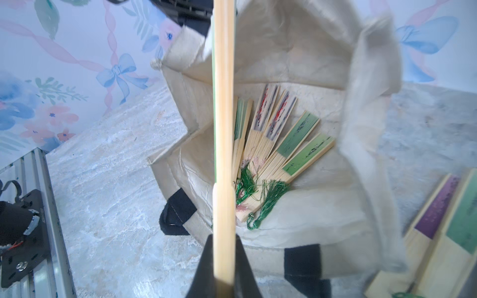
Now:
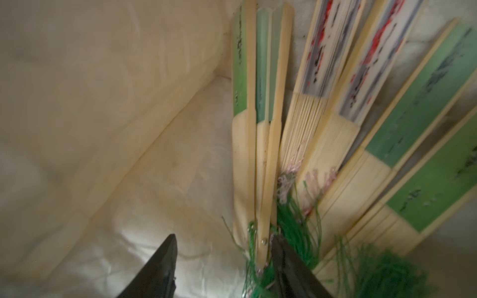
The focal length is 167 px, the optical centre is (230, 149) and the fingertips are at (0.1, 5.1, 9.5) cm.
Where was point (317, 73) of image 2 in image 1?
[259, 123]
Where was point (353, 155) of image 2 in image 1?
[272, 152]
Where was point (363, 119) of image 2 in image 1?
[276, 140]
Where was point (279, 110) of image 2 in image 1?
[244, 135]
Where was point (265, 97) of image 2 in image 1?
[239, 130]
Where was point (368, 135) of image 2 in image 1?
[277, 146]
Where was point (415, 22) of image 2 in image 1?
[292, 110]
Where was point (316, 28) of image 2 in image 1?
[258, 108]
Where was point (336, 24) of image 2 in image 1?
[265, 107]
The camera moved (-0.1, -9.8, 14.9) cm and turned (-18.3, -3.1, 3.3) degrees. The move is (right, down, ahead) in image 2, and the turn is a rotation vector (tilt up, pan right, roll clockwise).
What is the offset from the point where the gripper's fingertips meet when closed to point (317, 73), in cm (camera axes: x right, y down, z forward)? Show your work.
In image 1: (259, 123)
Lens distortion: small
With the camera's turn undone = (259, 123) rotated by (18.3, 3.1, -3.3) degrees = (269, 60)
Disparity in x = 269 - 317 = -48 px
Pixels from centre = 269 - 230 = 39 px
Depth = (focal length * move right - pixels from centre * move ahead) / disparity = (167 * (-0.1) - 39 * 14.9) / (-48) = (-16.7 - 581.1) / (-48) = -597.8 / (-48) = 12.5 cm
Right of the camera ≈ 6.5 cm
Down from the camera ≈ -5.3 cm
From the fingertips = (right, down, depth) - fingertips = (6.5, -5.3, 12.5) - (0.1, 5.1, 9.5) = (6.4, -10.4, 3.0) cm
Between the fingers? no
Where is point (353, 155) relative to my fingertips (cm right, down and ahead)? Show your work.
In image 1: (272, 152)
Lens distortion: small
With the camera's turn undone = (272, 152) rotated by (18.3, 3.1, -3.3) degrees = (283, 94)
Disparity in x = 283 - 353 = -70 px
Pixels from centre = 283 - 230 = 53 px
Depth = (focal length * move right - pixels from centre * move ahead) / disparity = (167 * (-0.1) - 53 * 14.9) / (-70) = (-16.7 - 789.7) / (-70) = -806.4 / (-70) = 11.5 cm
Right of the camera = (x - centre x) * depth / focal length = (353 - 230) * 11.5 / 167 = 8.5 cm
Down from the camera = (y - centre y) * depth / focal length = (155 - 149) * 11.5 / 167 = 0.4 cm
From the fingertips = (right, down, depth) - fingertips = (8.5, 0.4, 11.5) - (0.1, 5.1, 9.5) = (8.4, -4.7, 2.0) cm
Between the fingers? no
